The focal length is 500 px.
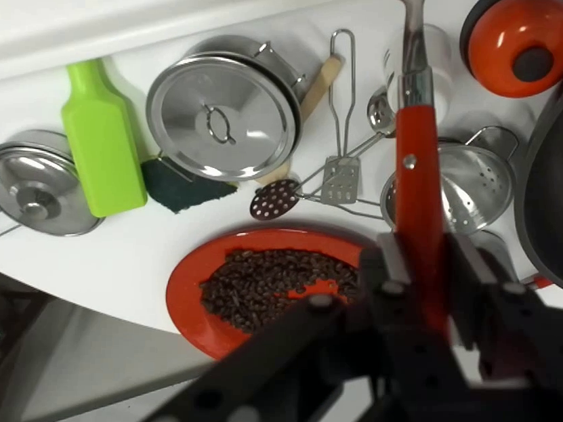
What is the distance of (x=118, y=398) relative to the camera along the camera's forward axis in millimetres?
1228

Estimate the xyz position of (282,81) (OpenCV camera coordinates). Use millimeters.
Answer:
(1, -83, 318)

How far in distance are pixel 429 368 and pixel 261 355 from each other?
0.111 feet

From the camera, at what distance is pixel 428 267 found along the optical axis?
0.154m

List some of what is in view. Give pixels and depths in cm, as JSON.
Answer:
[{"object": "green bottle", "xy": [102, 143], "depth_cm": 37.7}, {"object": "orange-red pot", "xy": [522, 43], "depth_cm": 27.8}, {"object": "spoon", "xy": [419, 171], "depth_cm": 16.5}]

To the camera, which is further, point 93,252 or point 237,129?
point 93,252

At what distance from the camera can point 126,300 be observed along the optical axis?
1.886ft

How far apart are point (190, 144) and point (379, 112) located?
13.6 cm

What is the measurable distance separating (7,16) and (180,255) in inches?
9.81

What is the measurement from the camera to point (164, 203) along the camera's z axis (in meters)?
0.443

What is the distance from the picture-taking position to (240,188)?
43.6 cm

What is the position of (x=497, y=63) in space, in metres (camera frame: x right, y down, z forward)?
(0.131, -0.090, 0.291)

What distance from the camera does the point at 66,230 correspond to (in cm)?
45.3

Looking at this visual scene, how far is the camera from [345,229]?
0.460 m

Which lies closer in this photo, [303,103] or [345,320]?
[345,320]

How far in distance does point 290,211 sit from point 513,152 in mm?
197

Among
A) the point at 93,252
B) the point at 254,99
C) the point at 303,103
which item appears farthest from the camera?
the point at 93,252

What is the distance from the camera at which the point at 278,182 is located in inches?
16.48
